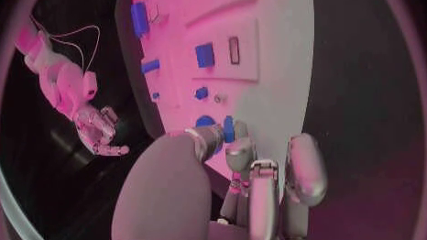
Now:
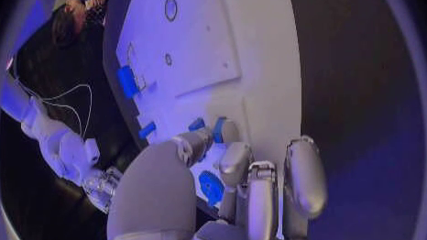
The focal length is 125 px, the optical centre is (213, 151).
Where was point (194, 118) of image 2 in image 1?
[203, 45]
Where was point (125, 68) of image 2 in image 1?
[140, 4]
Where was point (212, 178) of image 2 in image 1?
[209, 122]
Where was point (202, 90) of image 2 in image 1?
[216, 15]
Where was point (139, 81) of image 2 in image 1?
[152, 12]
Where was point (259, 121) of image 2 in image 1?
[271, 45]
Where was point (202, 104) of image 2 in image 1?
[213, 29]
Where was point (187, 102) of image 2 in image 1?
[198, 29]
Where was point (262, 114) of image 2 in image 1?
[275, 38]
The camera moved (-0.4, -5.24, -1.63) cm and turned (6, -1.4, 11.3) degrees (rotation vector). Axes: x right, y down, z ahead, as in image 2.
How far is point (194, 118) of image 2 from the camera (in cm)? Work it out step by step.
Same point in image 1: (203, 45)
Lens distortion: too large to triangulate
Depth: about 16.4 cm
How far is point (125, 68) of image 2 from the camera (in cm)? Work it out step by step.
Same point in image 1: (140, 4)
Lens distortion: too large to triangulate
Depth: about 20.6 cm
